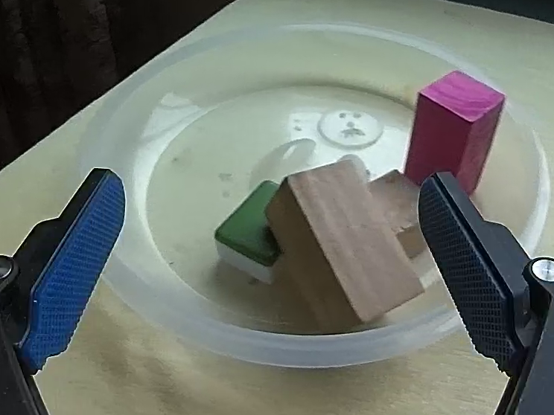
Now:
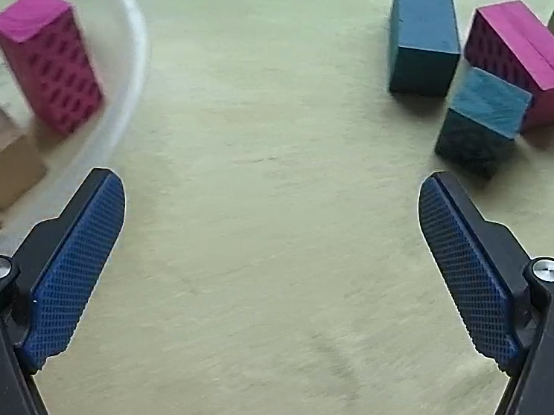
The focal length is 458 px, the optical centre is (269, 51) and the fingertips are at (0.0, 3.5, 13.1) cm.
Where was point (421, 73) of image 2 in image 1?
out of view
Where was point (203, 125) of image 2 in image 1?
out of view
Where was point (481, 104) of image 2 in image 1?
out of view
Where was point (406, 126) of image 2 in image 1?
out of view
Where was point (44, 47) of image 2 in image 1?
[478, 130]
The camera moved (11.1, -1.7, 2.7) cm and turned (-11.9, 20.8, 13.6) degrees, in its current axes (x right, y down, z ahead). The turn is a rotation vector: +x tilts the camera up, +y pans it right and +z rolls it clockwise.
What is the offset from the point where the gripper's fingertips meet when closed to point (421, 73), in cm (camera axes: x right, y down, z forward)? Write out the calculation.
In image 1: out of view, so can't triangulate
Depth by eye ≈ 19.9 cm
Right of the camera ≈ 6.9 cm
Down from the camera ≈ 1.0 cm
From the fingertips = (right, down, depth) - fingertips = (6.9, 1.0, 19.9) - (0.0, 3.5, 13.1) = (6.9, -2.5, 6.8) cm
Would closing now pinch that exact spot? no
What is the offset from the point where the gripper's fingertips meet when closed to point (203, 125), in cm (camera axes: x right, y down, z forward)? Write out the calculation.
In image 1: out of view, so can't triangulate
Depth by eye ≈ 20.0 cm
Right of the camera = (x - centre x) · depth / focal length = (203 - 269) · 20.0 / 458 = -2.9 cm
Down from the camera = (y - centre y) · depth / focal length = (125 - 51) · 20.0 / 458 = 3.2 cm
From the fingertips = (right, down, depth) - fingertips = (-2.9, 3.2, 20.0) - (0.0, 3.5, 13.1) = (-2.9, -0.3, 6.9) cm
Would closing now pinch that exact spot? no
